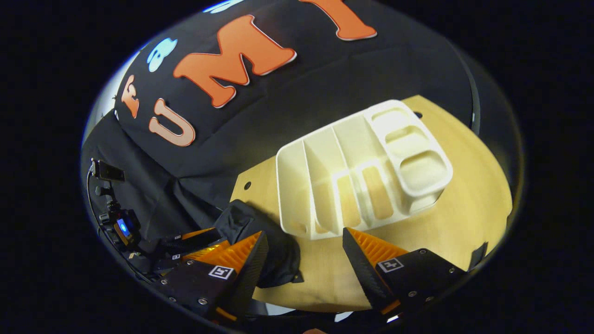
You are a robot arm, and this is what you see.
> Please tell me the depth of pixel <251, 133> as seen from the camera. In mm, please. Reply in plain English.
From the viewpoint of this photo, pixel <251, 133> is 585 millimetres away.
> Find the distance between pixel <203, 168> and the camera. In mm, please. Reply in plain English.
Seen from the camera, pixel <203, 168> lies at a depth of 763 millimetres.
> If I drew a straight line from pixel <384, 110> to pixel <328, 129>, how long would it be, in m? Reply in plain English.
The distance of pixel <384, 110> from pixel <328, 129> is about 0.133 metres.
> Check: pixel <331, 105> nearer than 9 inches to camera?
no
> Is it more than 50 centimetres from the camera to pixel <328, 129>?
no
